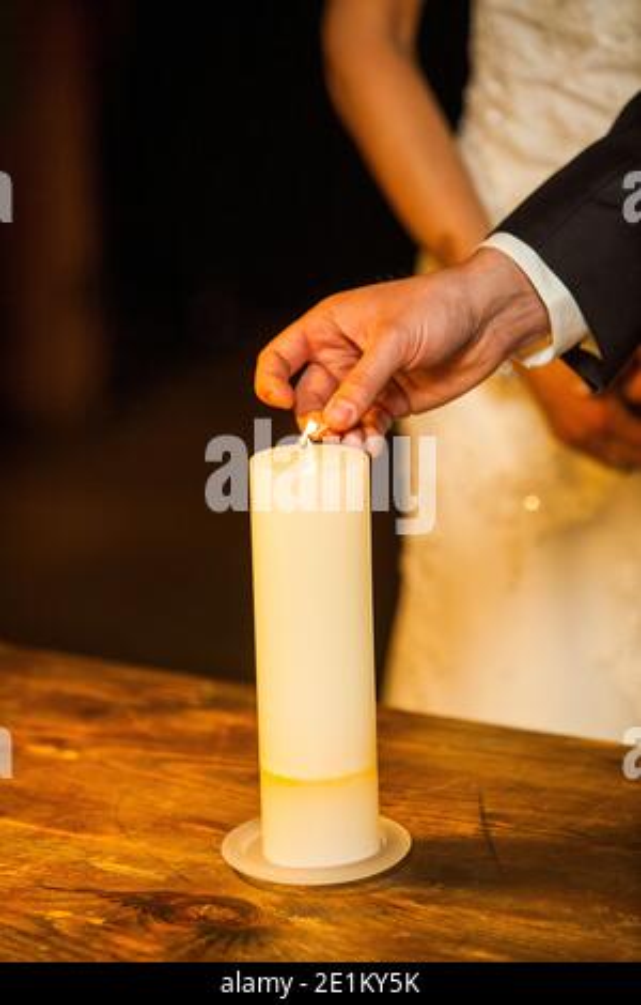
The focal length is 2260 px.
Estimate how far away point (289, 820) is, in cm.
116.2
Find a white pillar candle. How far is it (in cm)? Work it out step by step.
Location: (315, 653)
Endpoints: (310, 443), (319, 862)
Apparent size = √((319 - 310)² + (862 - 443)²) = 419 px
Real size ≈ 21.2 cm
Depth = focal length × real size / apparent size = 2260 × 21.2 / 419 = 114.3 cm
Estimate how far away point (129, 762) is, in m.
1.322
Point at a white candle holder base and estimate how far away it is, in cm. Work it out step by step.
Location: (327, 875)
Endpoints: (225, 858), (407, 854)
Apparent size = √((407 - 225)² + (858 - 854)²) = 182 px
Real size ≈ 9.5 cm
Depth = focal length × real size / apparent size = 2260 × 9.5 / 182 = 118.0 cm
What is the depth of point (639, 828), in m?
1.205
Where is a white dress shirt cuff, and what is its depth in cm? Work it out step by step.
Location: (550, 296)
Endpoints: (511, 234), (569, 347)
Apparent size = √((569 - 511)² + (347 - 234)²) = 127 px
Real size ≈ 7.8 cm
Depth = focal length × real size / apparent size = 2260 × 7.8 / 127 = 138.8 cm
